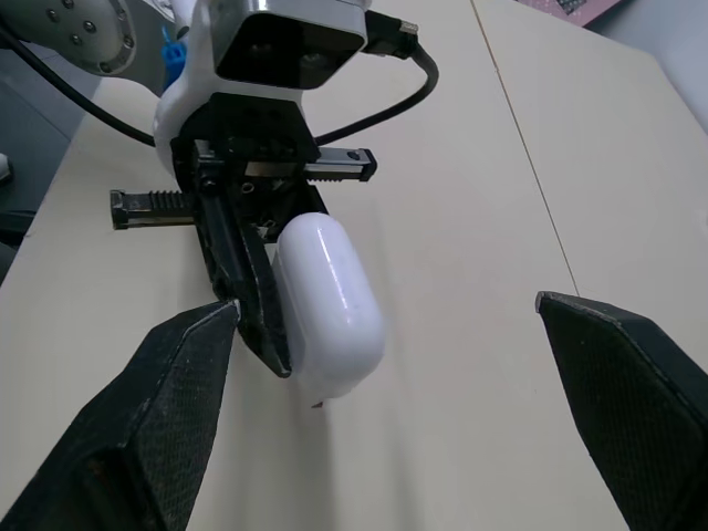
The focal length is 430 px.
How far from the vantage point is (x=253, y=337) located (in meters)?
0.128

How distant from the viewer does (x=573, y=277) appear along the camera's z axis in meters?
0.371

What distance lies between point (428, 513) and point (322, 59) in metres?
0.223

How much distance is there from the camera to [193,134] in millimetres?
165

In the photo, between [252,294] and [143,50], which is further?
[143,50]

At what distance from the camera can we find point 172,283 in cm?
24.2

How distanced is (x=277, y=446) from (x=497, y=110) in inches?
16.57

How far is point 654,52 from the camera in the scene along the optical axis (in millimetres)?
768

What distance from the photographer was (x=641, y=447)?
6.6 centimetres

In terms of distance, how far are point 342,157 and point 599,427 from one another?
14.4cm

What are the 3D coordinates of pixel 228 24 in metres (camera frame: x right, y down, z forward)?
(-0.036, -0.071, 0.124)

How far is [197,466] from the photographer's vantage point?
75 millimetres

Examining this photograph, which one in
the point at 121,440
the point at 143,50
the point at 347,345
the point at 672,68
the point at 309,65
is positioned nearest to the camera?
the point at 121,440

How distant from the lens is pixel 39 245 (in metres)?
0.230

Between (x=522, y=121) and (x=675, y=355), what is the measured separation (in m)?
0.475

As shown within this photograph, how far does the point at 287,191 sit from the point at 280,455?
0.435ft

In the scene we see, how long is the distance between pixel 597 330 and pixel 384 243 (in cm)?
23.8

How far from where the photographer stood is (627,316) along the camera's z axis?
7.7 centimetres

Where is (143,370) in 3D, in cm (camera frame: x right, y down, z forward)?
(-3.3, 1.6, 6.7)

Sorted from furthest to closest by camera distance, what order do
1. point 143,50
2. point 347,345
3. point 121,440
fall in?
point 143,50 > point 347,345 > point 121,440

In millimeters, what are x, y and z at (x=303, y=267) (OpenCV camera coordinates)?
(-14, 0, 123)

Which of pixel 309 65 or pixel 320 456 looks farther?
pixel 320 456

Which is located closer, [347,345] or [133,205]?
[347,345]
